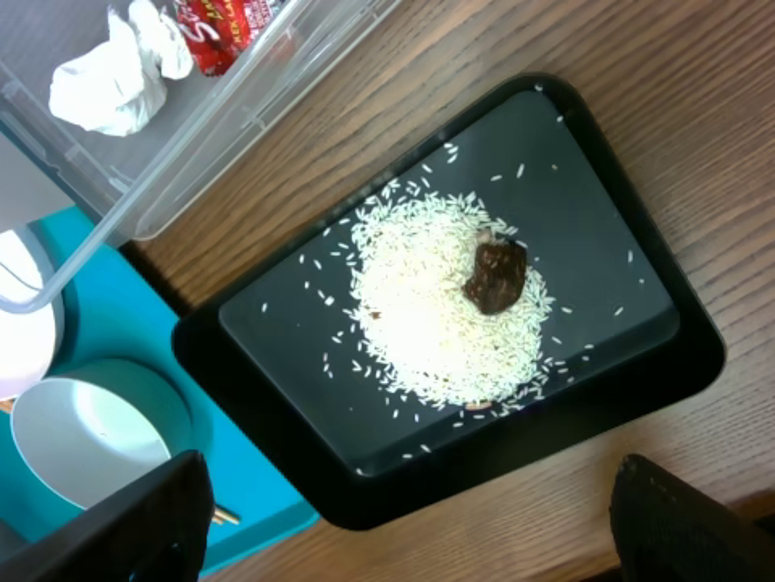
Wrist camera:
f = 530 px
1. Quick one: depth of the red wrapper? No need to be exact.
~25cm
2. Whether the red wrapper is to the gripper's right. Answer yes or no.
no
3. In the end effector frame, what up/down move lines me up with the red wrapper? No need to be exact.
up: 8cm
